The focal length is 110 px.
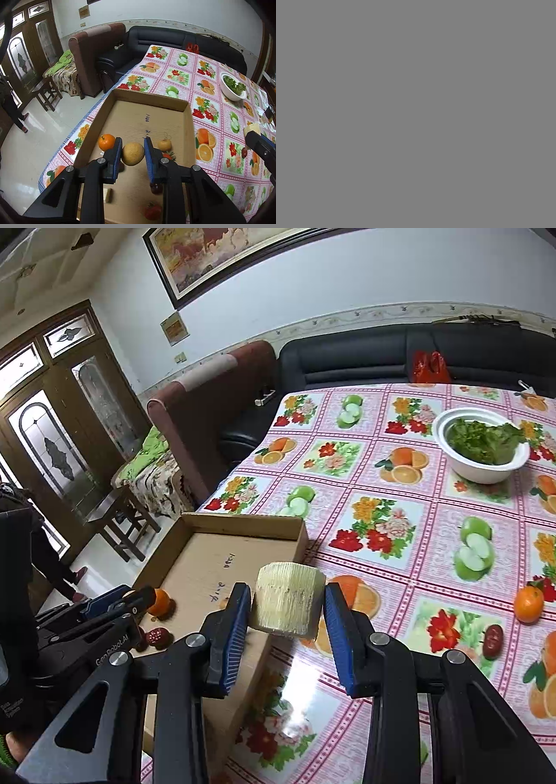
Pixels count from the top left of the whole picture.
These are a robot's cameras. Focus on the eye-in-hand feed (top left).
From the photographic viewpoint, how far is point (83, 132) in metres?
0.238

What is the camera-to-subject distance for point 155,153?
93 mm

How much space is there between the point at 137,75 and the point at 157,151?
332 mm

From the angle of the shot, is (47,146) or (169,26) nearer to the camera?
(47,146)

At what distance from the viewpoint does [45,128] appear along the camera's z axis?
1.212 m

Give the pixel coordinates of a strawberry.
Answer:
(168,156)

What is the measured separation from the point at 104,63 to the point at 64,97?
1.022 metres

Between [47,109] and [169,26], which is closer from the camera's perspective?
[169,26]

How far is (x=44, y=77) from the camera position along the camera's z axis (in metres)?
1.572

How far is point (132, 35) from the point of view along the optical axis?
1.228 m

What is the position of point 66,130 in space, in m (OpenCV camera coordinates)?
(-0.862, 0.232, 1.175)

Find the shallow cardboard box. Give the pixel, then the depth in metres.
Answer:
[150, 100], 0.269 metres

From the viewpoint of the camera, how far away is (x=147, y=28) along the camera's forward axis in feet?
3.792

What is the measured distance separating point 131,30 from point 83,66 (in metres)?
0.891

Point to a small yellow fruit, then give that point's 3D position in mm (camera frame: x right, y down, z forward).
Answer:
[164, 145], at (60, 61, 186)

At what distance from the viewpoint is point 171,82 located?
34.6cm

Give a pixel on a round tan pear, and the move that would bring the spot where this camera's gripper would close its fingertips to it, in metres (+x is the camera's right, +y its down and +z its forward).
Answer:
(132, 154), offset (0.001, 0.008, -0.025)

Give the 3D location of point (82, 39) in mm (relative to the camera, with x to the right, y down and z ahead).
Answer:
(-536, -780, 828)

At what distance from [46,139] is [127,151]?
5.191 ft

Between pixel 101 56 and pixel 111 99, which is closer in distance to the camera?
pixel 111 99

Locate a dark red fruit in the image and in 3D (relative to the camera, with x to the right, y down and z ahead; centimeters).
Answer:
[156, 188], at (3.8, 12.3, 13.8)

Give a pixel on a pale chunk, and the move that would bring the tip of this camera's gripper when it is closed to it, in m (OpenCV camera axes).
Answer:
(108, 194), offset (-0.041, 0.105, 0.008)

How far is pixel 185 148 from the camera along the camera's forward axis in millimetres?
196
